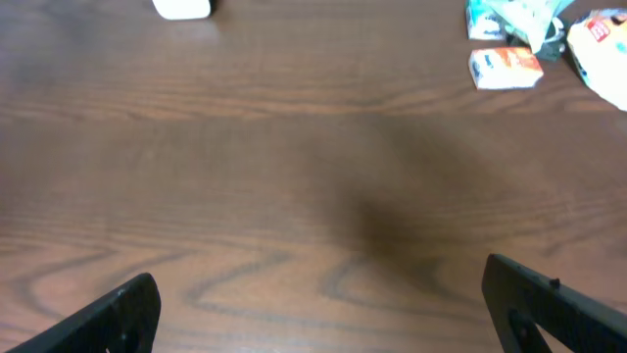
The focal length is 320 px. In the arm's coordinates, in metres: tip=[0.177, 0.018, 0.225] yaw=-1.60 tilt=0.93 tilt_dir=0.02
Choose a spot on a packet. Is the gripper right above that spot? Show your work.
Packet: pixel (506, 69)
Going straight down, the gripper lands at: (324, 331)
Error right in the picture ≈ 0.228 m
Error up in the picture ≈ 0.291 m
Picture right, in the arm's axes = (cos(yaw), sin(yaw)) = (cos(-1.60), sin(-1.60)) = (-0.029, -1.000)
Picture up, in the arm's axes = (-sin(yaw), cos(yaw)) = (1.000, -0.029)
Move = error right × picture right + error up × picture up = 0.228 × (-0.029, -1.000) + 0.291 × (1.000, -0.029) = (0.284, -0.236) m
New position = tip + move = (0.177, 0.018) + (0.284, -0.236) = (0.461, -0.218) m
Distance to move = √(0.284² + (-0.236)²) = 0.369 m
Lined up (within 0.02 m)? 0.369 ≥ 0.02, so no
